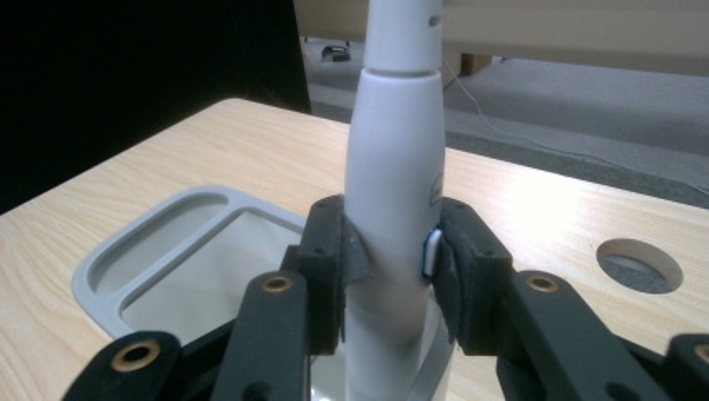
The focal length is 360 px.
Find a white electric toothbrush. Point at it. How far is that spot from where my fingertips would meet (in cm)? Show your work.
Where the fingertips would meet: at (382, 221), depth ~ 11.2 cm
White electric toothbrush: at (397, 131), depth ~ 8.0 cm
Forward = object depth - fingertip depth = 8.0 - 11.2 = -3.2 cm
Right of the fingertips ~ 0.1 cm
Down from the fingertips ~ -2.2 cm
Straight-line distance = sqrt(forward**2 + right**2 + down**2) = sqrt((-3.2)**2 + 0.1**2 + (-2.2)**2) = 3.9 cm
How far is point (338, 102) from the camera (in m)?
1.809
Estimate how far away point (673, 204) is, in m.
0.285
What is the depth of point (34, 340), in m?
0.259
